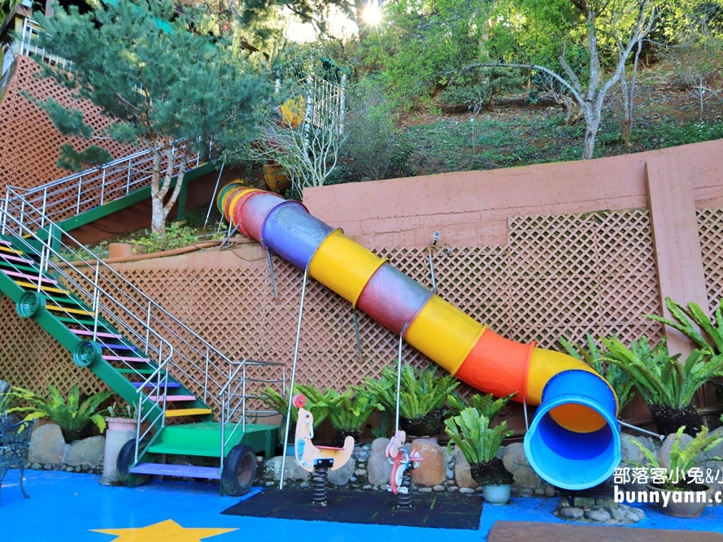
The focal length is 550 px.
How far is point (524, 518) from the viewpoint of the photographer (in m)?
5.10

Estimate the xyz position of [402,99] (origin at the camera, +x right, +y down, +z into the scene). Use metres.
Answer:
(1.01, -4.17, 13.48)

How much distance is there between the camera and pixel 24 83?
11.9 meters

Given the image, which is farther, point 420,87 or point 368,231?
point 420,87

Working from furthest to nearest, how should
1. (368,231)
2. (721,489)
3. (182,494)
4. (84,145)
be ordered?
(84,145)
(368,231)
(182,494)
(721,489)

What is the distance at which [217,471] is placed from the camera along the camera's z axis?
6.05 meters

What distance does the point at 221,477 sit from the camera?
19.9 ft

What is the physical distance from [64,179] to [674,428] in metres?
11.2

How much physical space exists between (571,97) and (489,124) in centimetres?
244

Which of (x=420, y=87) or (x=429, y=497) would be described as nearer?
(x=429, y=497)

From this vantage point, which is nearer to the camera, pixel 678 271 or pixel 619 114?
pixel 678 271

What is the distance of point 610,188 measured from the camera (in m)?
7.36

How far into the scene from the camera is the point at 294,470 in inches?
264

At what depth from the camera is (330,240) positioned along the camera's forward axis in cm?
759

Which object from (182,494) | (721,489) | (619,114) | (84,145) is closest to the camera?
(721,489)

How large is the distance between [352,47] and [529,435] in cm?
1616

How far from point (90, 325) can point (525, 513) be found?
6.38 m

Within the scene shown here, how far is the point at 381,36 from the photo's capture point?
1434 centimetres

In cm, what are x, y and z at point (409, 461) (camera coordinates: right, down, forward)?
(47, 188, 544)

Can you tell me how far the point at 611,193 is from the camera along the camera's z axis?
7.34 m

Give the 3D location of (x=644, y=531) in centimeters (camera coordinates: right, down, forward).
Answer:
(230, 211, 450)

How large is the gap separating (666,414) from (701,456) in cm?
51

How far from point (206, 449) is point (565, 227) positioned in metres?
5.34
